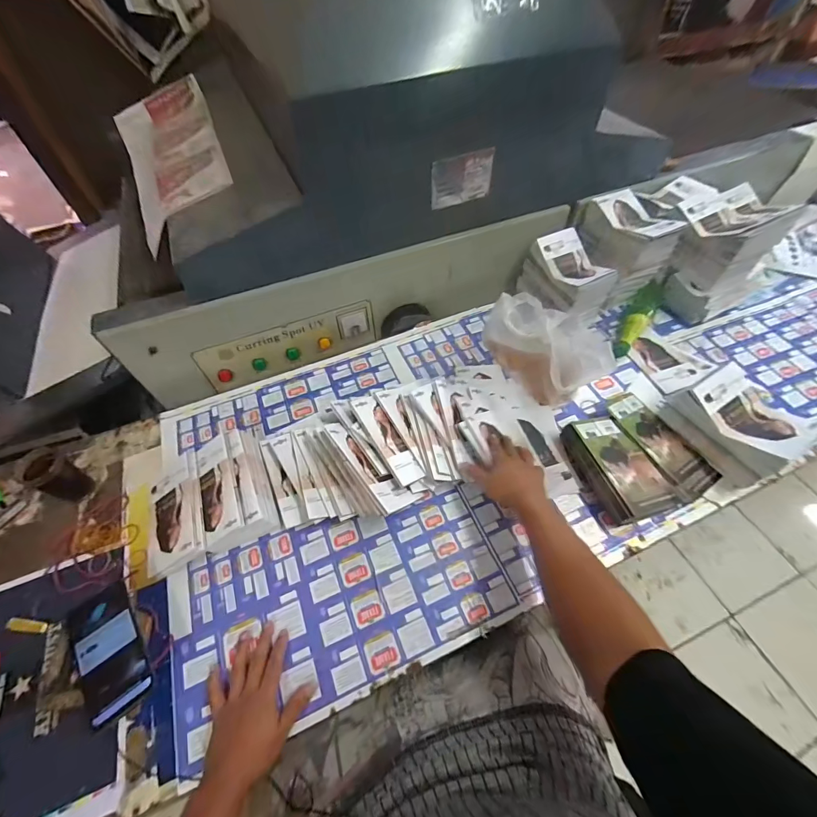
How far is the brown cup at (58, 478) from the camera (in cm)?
63.5
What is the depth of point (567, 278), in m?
0.815
